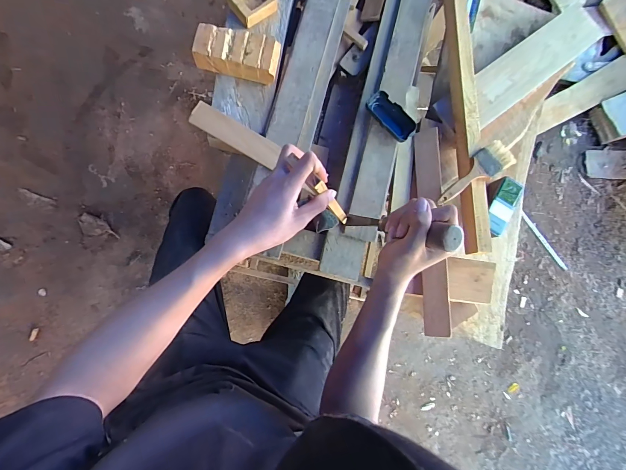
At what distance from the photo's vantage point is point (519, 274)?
4.290 feet

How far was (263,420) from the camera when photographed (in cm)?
47.0

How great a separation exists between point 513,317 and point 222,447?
1.319m

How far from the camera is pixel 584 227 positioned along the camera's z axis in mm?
1347

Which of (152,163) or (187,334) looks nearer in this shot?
(187,334)

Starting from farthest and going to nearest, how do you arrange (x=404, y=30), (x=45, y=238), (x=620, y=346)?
(x=620, y=346), (x=45, y=238), (x=404, y=30)

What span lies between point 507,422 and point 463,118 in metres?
1.235

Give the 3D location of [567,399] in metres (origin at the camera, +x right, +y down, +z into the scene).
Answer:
(1.020, 0.657, 1.251)

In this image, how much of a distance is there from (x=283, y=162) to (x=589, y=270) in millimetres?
1509

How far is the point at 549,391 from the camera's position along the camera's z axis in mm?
1257

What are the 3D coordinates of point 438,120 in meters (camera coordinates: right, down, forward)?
(0.280, -0.256, 0.698)

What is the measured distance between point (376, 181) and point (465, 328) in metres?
0.363

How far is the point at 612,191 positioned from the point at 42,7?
2447 millimetres

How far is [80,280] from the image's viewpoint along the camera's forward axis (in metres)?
1.149

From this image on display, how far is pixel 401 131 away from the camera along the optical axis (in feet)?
2.102

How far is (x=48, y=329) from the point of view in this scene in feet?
3.643

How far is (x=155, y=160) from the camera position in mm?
1236

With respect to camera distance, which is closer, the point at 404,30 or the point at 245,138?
the point at 245,138

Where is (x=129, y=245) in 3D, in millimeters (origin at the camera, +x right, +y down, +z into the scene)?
(-696, 38, 1181)

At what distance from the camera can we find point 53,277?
1.142 meters

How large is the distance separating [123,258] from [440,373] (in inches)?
51.46

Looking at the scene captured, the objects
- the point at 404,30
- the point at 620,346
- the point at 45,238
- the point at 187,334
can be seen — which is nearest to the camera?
the point at 187,334

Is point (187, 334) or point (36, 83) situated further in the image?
point (36, 83)
